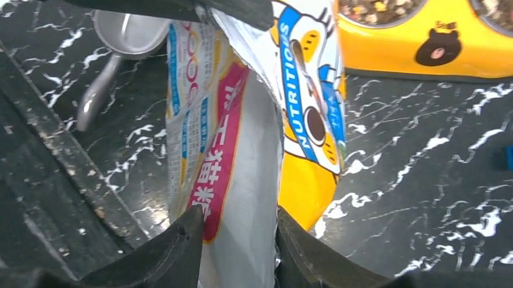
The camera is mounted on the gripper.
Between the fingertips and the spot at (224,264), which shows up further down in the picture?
the spot at (224,264)
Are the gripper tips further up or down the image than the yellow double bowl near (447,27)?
down
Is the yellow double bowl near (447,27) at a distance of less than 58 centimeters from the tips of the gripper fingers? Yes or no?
yes
